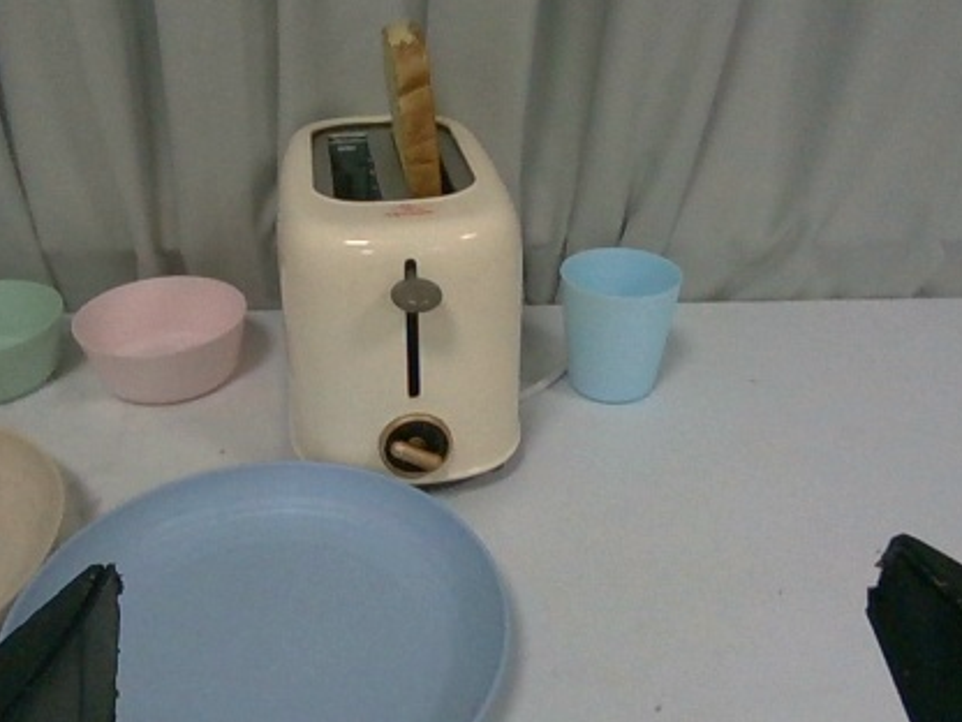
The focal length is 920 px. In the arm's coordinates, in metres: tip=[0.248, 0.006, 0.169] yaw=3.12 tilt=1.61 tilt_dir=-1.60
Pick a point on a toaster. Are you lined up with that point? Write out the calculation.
Toaster: pixel (405, 329)
Going straight down, the gripper lands: below the image
Gap right in the image ≈ -0.002 m
Gap up in the image ≈ 0.348 m
Image right, in the arm's axes = (cos(yaw), sin(yaw)) = (cos(3.12), sin(3.12)) = (-1.000, 0.022)
Image up, in the arm's axes = (-sin(yaw), cos(yaw)) = (-0.022, -1.000)
Move = gap right * image right + gap up * image up = -0.002 * (-1.000, 0.022) + 0.348 * (-0.022, -1.000) = (-0.006, -0.348) m
New position = tip + move = (0.248, 0.006) + (-0.006, -0.348) = (0.242, -0.342) m
Distance to move = sqrt((-0.006)^2 + (-0.348)^2) = 0.348 m
Lined up (within 0.02 m)? 0.348 >= 0.02, so no
